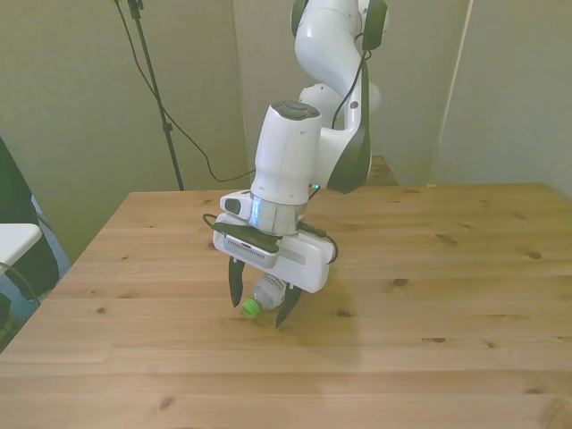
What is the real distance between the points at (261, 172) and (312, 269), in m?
0.157
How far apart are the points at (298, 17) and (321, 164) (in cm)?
40.2
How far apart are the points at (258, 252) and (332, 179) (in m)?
0.162
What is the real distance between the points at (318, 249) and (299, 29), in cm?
40.5
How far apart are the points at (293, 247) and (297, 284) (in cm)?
5.9
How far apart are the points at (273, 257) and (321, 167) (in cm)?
15.8
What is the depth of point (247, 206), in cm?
50.8
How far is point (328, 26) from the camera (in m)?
0.599
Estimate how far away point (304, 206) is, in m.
0.507
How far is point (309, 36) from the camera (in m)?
0.604
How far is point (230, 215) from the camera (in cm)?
54.5
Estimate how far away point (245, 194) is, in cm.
54.5
